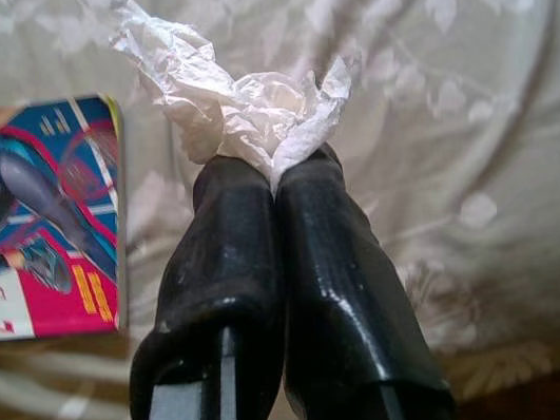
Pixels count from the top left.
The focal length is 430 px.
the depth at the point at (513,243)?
10.9 inches.

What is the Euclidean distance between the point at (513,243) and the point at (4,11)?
15.5 inches.

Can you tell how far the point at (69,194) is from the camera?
10.4 inches.

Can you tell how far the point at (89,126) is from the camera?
10.7 inches.

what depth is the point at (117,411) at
10.7 inches.

